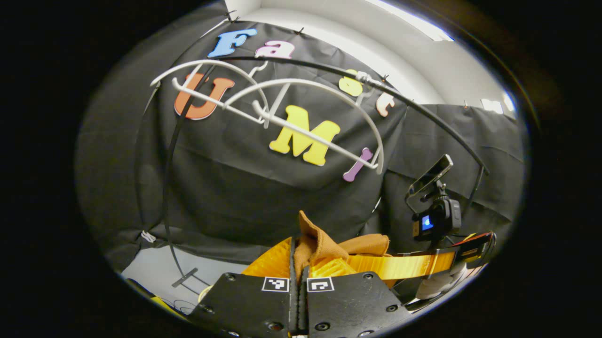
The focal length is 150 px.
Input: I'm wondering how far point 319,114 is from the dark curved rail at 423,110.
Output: About 59.8cm
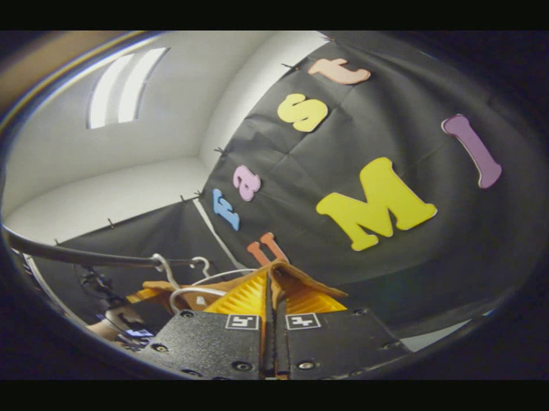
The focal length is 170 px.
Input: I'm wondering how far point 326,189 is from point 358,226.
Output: About 18.4cm
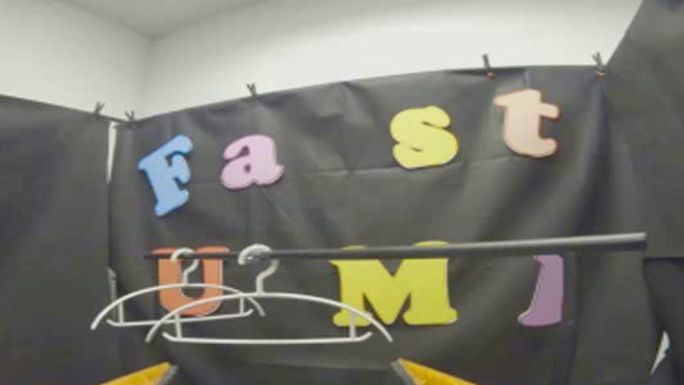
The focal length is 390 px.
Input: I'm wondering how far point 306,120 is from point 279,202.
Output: About 29.1cm
